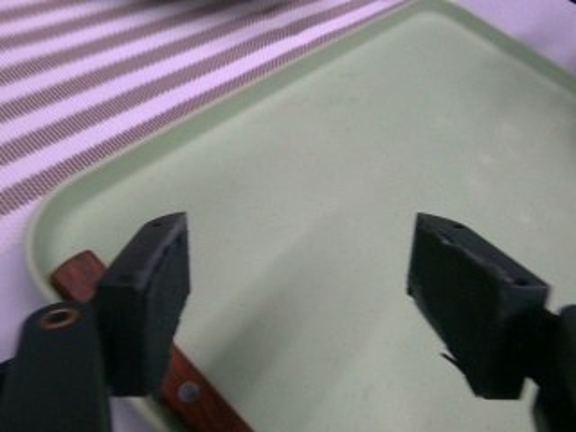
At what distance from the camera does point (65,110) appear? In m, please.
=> Approximately 0.184m.
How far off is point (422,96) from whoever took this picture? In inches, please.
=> Somewhere near 10.5in.
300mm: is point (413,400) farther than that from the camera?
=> no
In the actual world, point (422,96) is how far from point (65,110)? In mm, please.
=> 217mm or so.
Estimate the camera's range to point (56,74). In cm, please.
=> Close to 19.5cm.
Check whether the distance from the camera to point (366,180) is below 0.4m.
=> yes
